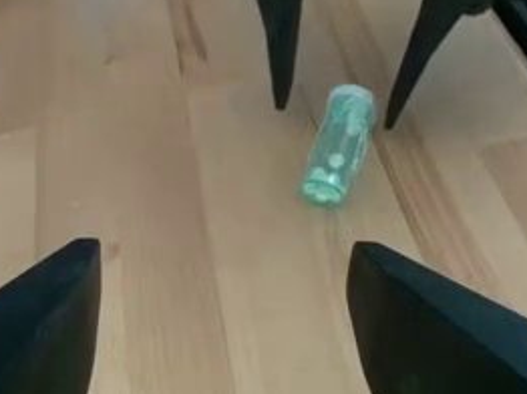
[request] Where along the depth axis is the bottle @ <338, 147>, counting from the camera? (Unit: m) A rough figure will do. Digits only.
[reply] 0.33
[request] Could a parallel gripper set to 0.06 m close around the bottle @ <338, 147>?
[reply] Yes
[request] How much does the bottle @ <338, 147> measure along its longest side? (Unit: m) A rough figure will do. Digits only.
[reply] 0.07
